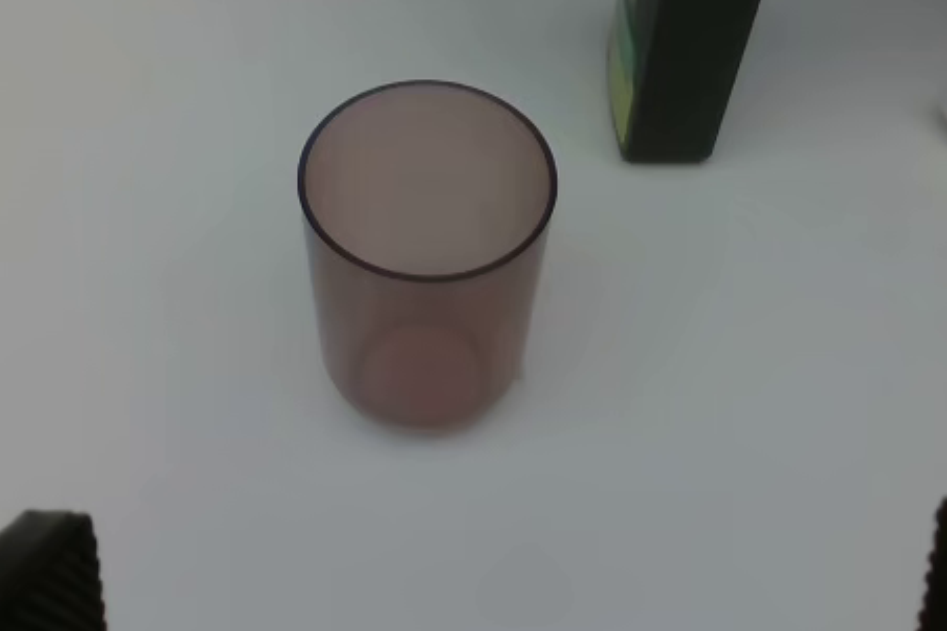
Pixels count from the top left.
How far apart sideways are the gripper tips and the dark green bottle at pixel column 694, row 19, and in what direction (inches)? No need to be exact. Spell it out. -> Three inches right.
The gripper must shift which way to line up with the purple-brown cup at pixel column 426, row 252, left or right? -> Left.
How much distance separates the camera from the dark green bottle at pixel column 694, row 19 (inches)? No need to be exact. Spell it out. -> Seventeen inches.
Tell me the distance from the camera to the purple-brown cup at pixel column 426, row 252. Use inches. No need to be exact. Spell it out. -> Sixteen inches.
